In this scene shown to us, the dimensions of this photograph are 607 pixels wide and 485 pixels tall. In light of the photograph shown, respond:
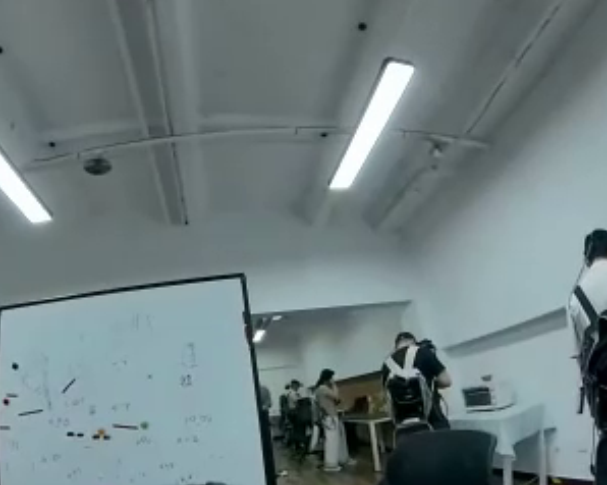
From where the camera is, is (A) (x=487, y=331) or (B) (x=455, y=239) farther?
(B) (x=455, y=239)

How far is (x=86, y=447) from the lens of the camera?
2.627 feet

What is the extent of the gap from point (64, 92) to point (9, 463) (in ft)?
8.79

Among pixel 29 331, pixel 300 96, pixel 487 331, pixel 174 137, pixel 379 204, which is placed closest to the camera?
pixel 29 331

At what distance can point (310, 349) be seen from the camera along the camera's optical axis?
17.750 feet

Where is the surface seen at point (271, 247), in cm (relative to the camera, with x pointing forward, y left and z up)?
(375.3, 37.0, -5.4)

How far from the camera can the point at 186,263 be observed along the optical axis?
10.919 ft

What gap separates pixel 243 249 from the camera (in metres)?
3.63

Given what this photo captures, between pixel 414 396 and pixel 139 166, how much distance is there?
127.75 inches

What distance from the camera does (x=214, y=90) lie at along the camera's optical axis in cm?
247.6

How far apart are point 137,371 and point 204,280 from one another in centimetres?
48.3

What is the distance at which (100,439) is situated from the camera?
0.83 m

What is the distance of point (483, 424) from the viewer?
2245 mm

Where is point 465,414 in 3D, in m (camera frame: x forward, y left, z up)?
(2.683, -1.674, -1.530)

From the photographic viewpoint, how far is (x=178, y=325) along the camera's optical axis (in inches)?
44.93

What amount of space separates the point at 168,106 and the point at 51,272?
2.30 m

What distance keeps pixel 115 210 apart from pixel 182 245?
95.9cm

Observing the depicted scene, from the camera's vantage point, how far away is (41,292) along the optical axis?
8.607ft

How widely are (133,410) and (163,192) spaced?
2627mm

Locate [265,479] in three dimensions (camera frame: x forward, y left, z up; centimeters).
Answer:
(91.5, 9.2, -86.2)

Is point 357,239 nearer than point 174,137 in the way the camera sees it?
No

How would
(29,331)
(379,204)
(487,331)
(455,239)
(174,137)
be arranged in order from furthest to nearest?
(379,204), (455,239), (487,331), (174,137), (29,331)

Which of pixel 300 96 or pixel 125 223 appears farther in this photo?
pixel 125 223
